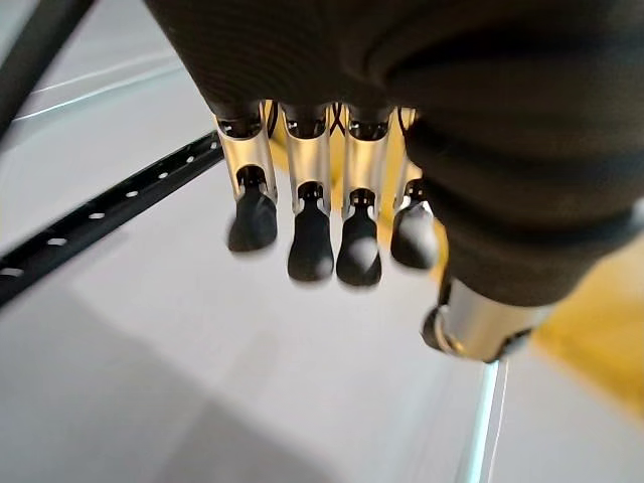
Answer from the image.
Along the camera's viewing axis, the spot at pixel (289,324) is 72.5 cm out.
The spot at pixel (27,406) has a depth from the camera of 47.2 cm.
The camera's distance to the spot at pixel (238,345) comes out to 65.4 cm.
Of the spot at pixel (537,50) and the spot at pixel (106,436), the more remote from the camera is the spot at pixel (106,436).
The spot at pixel (218,268) appears at a camera distance of 71.4 cm.
The real-world distance between the spot at pixel (537,50) and the spot at pixel (27,406) is approximately 72.3 cm.
